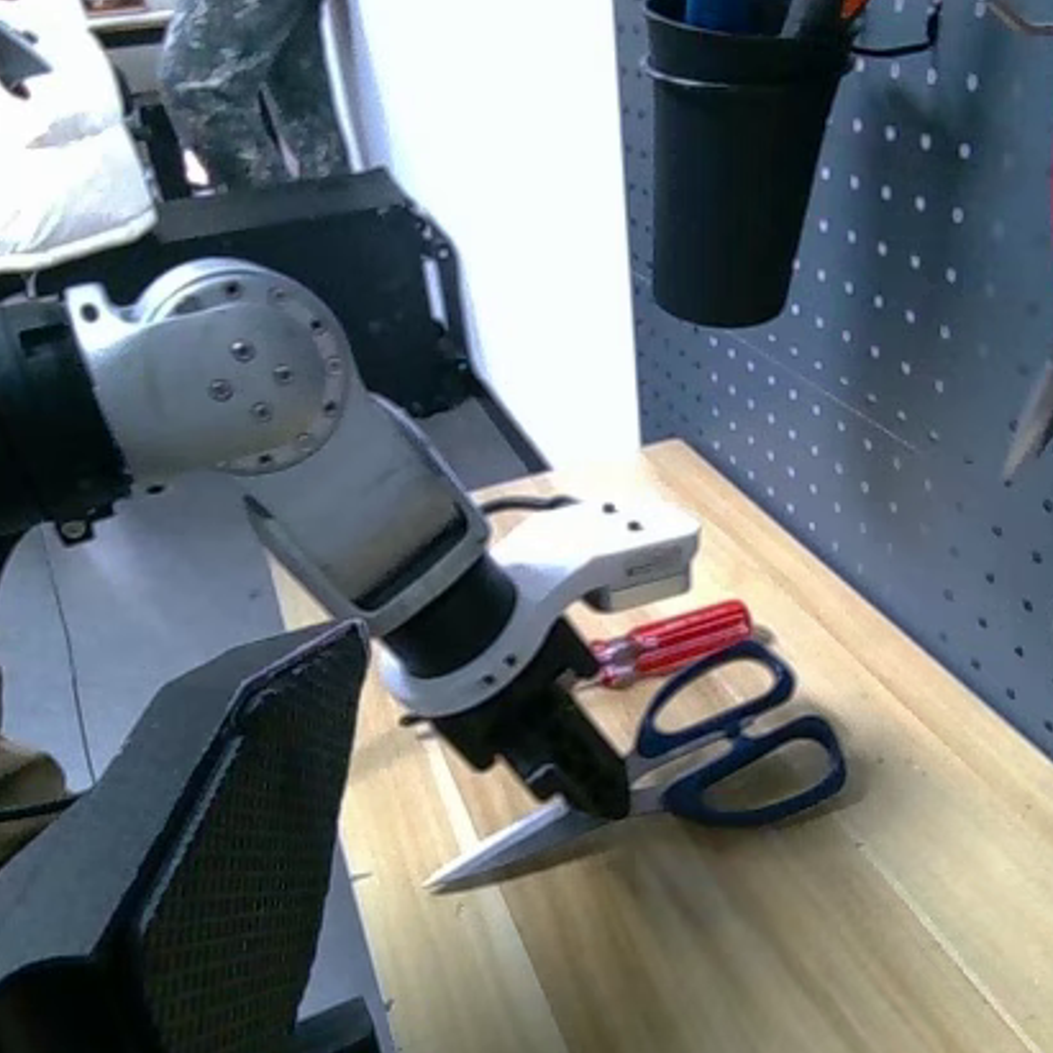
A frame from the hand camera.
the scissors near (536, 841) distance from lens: 40.3 cm.
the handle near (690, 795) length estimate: 8.2 cm.
